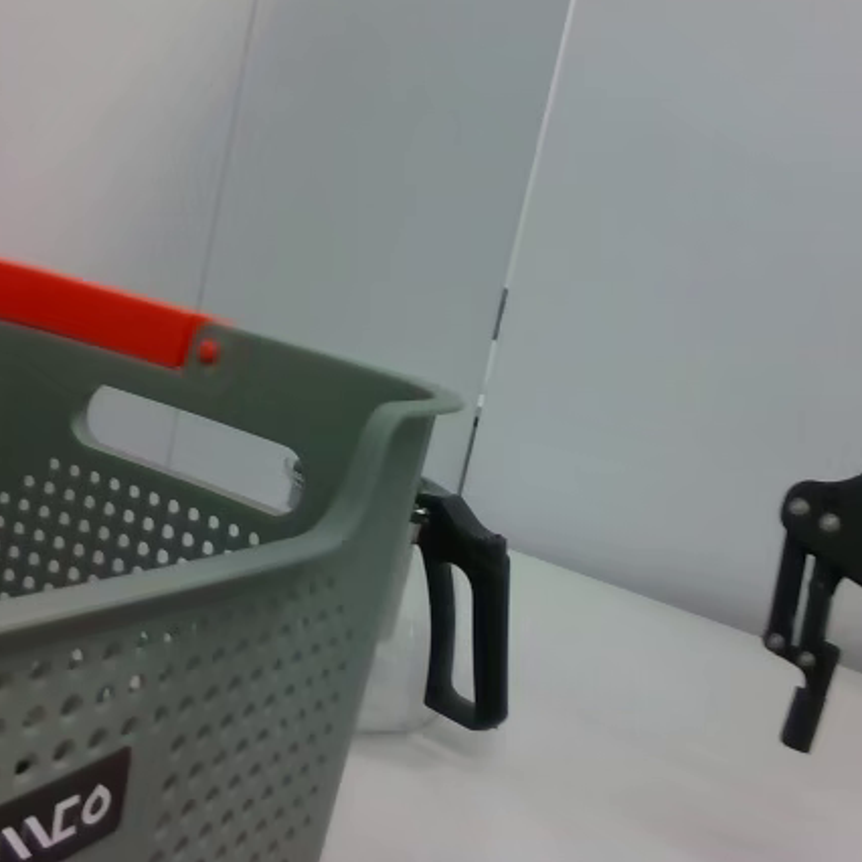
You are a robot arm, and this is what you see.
- what depth is the big grey storage bin at
In inches, please. Answer in a sentence.
- The picture puts the big grey storage bin at a depth of 9.9 in.
- What is the true length of the black handle, not its size in pixels? In inches, please. Answer in a sentence.
- At full length, the black handle measures close to 4.1 in.
- How much distance separates the camera from the black handle? In inches, please. Answer in a sentence.
- The z-distance from the camera to the black handle is 22.5 in.
